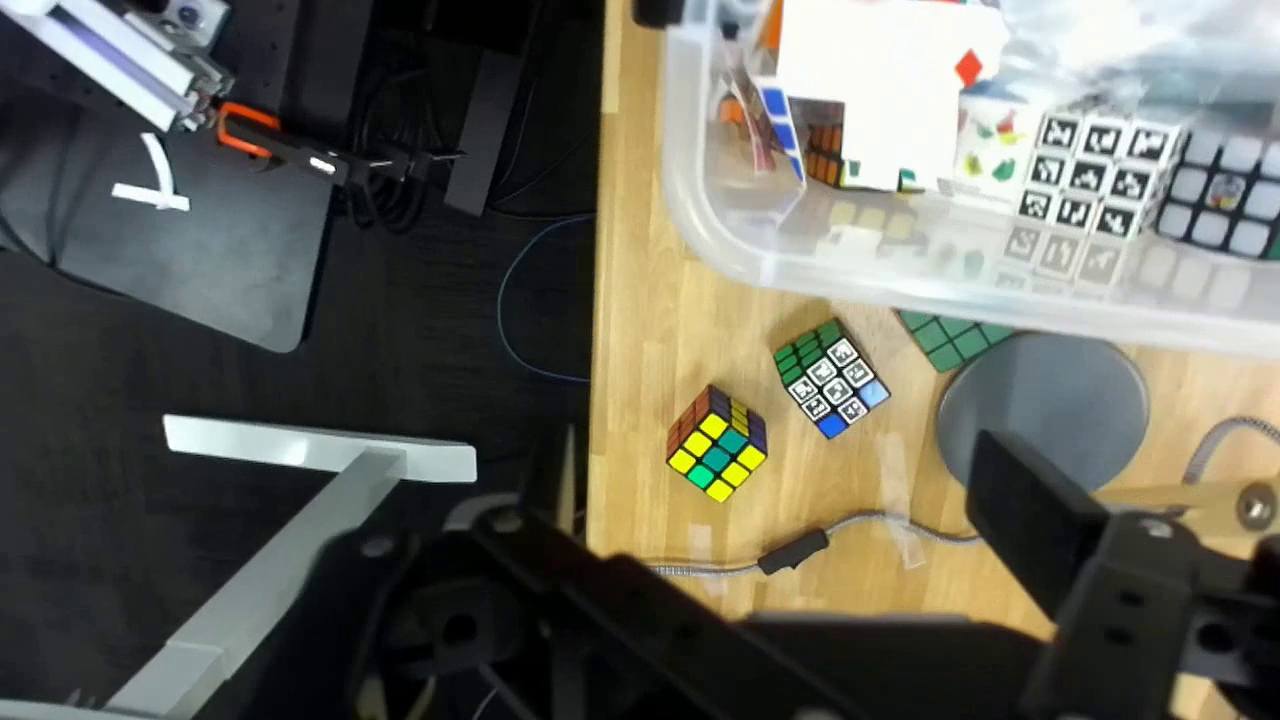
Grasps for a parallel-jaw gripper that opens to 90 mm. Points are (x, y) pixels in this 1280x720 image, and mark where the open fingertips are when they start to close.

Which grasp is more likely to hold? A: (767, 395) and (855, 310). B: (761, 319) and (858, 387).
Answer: A

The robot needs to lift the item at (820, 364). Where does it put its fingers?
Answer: [[784, 404], [876, 347]]

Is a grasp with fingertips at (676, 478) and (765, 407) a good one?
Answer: Yes

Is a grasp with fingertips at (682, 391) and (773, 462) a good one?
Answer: Yes

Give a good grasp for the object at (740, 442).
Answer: [[681, 482], [745, 392]]

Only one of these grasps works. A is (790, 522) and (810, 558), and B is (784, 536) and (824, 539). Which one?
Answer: A

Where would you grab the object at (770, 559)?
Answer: [[776, 521], [806, 568]]

